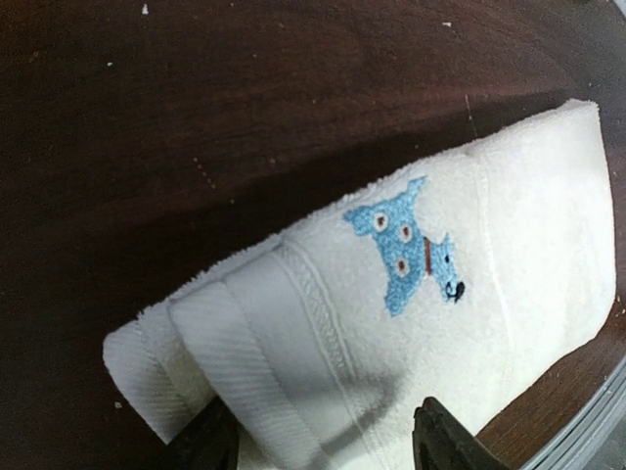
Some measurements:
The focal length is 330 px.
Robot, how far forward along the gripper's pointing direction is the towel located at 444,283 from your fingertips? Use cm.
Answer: It's 2.0 cm.
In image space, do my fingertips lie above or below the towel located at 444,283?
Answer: The fingertips appear below the towel located at 444,283 in the camera image.
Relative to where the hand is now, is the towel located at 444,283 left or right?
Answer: I'd say right.
